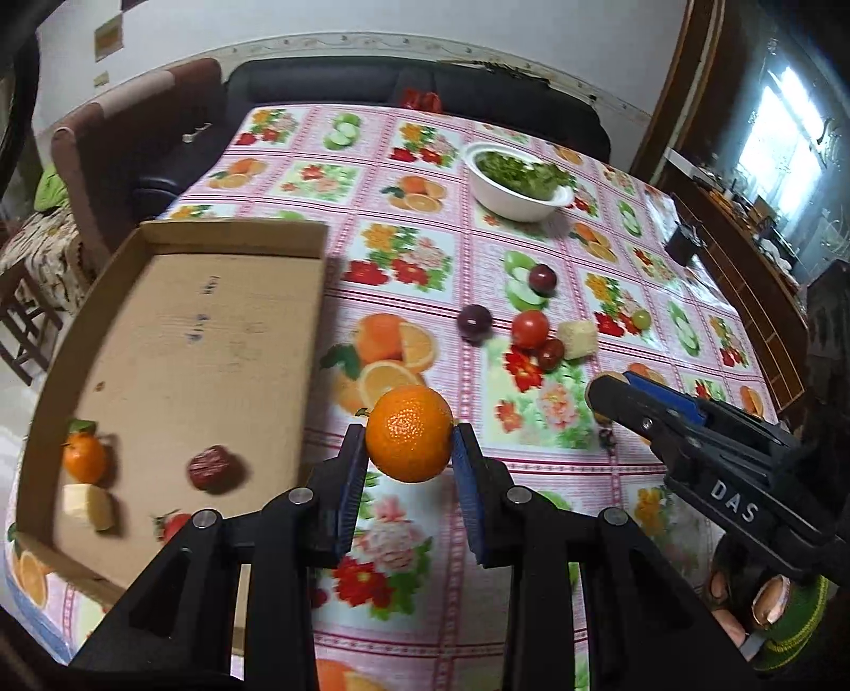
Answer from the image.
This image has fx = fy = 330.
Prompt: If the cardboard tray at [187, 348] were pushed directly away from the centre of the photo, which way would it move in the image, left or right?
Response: left

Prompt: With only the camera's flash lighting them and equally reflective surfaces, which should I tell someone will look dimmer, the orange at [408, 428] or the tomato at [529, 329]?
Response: the tomato

